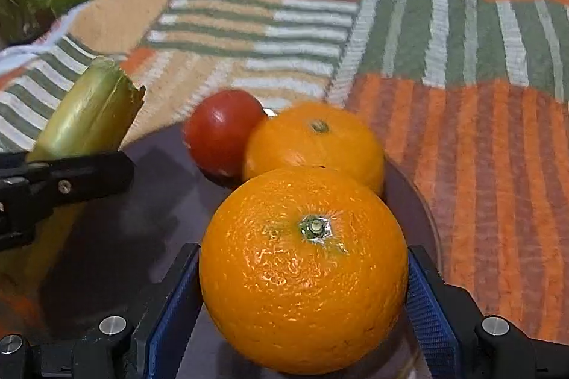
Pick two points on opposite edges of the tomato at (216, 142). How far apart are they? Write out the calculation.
Physical size ≈ 5.1 cm
Endpoints: (203, 175), (238, 89)
Size in the image = √((238 - 203)² + (175 - 89)²) = 93 px
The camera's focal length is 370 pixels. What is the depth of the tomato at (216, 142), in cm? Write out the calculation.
Depth = focal length × physical size / size in the image = 370 × 5.1 / 93 = 20.3 cm
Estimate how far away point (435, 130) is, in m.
0.221
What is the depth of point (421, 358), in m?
0.131
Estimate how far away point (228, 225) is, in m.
0.098
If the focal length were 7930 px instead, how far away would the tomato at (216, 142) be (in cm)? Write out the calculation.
Depth = focal length × physical size / size in the image = 7930 × 5.1 / 93 = 434.9 cm
